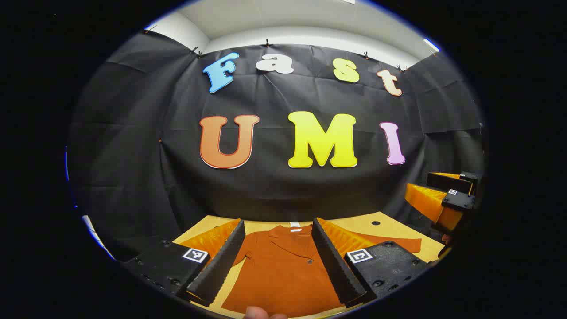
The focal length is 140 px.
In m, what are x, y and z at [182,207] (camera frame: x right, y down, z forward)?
(-0.609, 0.307, 0.667)

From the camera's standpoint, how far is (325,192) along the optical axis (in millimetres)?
663

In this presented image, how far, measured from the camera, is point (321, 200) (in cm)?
67.8

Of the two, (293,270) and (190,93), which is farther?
(190,93)

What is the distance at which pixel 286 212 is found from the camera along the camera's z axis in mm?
697

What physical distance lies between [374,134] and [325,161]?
0.361 meters

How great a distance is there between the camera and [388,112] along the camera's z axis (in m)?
0.658

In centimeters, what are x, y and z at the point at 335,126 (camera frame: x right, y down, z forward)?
(27.0, -21.2, 65.4)

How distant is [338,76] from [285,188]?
0.817 m

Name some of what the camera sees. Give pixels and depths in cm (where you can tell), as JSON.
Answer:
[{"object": "rust-orange collared garment", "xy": [283, 274]}, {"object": "wooden table", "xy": [354, 221], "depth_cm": 65.9}]

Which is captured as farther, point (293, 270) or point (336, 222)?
point (336, 222)

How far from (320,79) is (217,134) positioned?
2.231ft

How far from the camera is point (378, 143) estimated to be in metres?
0.660

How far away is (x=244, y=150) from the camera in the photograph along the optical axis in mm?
657

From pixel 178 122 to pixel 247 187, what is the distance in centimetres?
59.7

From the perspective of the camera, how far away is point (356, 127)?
0.664 metres

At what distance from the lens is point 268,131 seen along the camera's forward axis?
2.163ft

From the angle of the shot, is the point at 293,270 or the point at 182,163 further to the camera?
the point at 182,163
